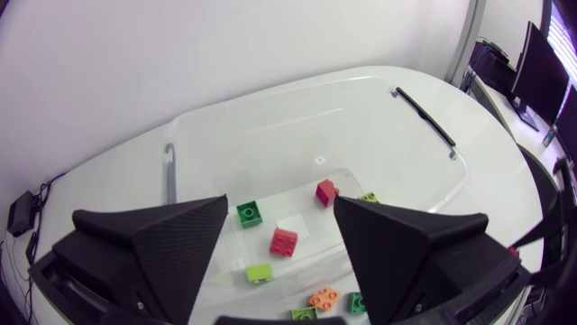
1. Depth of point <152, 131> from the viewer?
44.4 cm
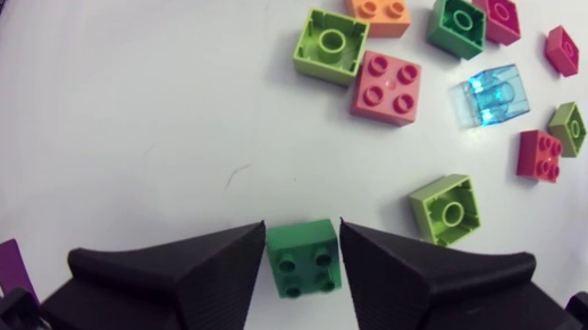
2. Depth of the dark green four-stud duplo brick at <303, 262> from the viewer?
10.8 cm
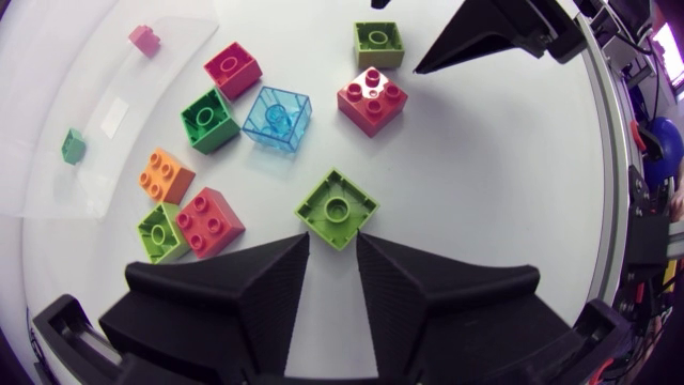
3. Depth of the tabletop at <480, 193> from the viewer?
14.0 cm
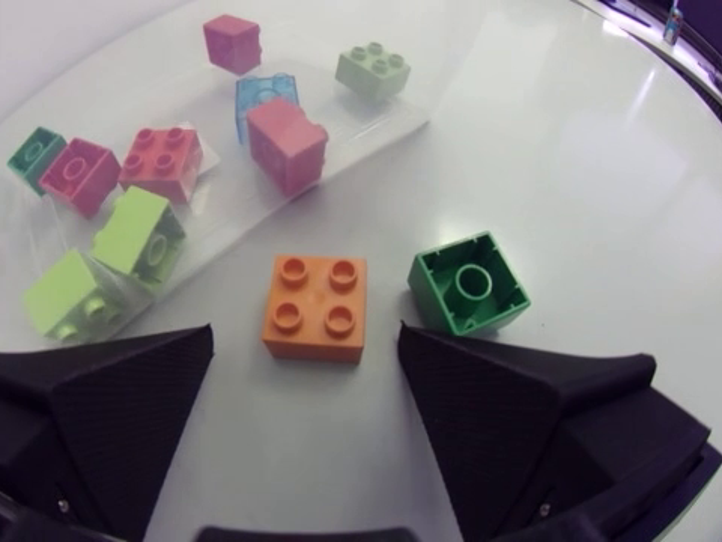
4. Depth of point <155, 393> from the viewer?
6.5 cm
